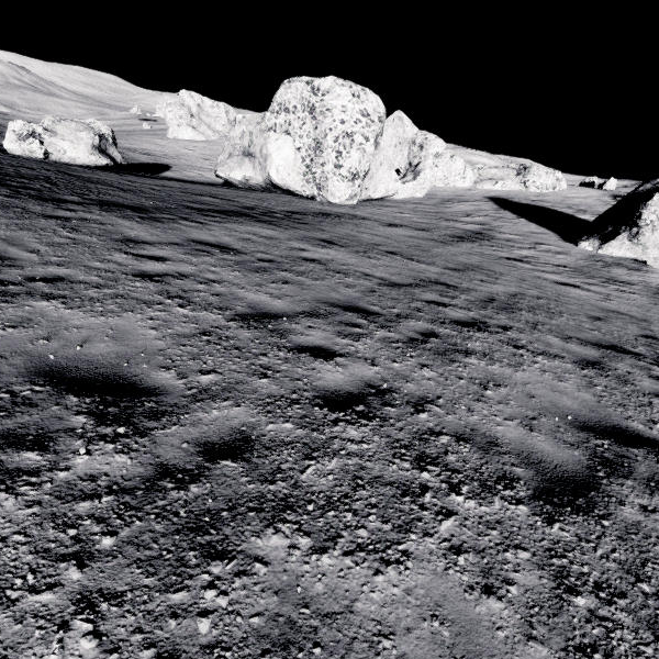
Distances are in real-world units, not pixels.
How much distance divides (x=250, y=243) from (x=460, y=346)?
6.08 metres

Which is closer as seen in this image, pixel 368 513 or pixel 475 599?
pixel 475 599

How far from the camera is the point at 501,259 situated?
49.9 ft

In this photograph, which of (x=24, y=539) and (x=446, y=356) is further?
(x=446, y=356)

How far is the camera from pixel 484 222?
2449 cm

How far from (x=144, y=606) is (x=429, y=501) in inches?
78.8

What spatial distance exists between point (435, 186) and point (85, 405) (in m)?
42.1

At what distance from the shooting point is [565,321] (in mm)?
8623

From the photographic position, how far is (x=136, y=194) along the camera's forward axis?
42.9ft

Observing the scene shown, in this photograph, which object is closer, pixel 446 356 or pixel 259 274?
pixel 446 356

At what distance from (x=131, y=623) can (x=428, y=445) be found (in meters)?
2.57

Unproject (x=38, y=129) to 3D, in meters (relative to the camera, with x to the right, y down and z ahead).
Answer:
(-16.17, -11.18, 19.46)

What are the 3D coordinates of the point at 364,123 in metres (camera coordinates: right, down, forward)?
(2.16, -12.86, 21.96)

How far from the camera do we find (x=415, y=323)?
6.35 meters

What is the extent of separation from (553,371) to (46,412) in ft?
21.3

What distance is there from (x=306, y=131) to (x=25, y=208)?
60.4 ft

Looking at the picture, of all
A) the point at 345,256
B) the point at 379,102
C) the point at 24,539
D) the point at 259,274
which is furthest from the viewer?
the point at 379,102

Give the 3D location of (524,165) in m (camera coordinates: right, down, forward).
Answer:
(21.35, -18.01, 38.70)

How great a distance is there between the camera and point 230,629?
177 centimetres

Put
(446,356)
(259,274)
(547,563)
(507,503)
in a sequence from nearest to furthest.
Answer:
(547,563)
(507,503)
(446,356)
(259,274)

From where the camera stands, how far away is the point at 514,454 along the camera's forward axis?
354cm

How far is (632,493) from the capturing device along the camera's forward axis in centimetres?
337

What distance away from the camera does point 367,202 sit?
28286mm
